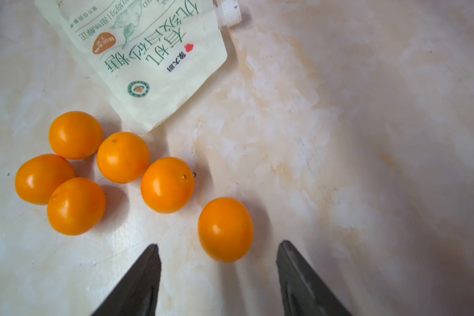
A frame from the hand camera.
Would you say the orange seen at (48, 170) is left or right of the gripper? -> Left
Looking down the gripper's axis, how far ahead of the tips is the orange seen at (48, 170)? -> ~5.4 cm
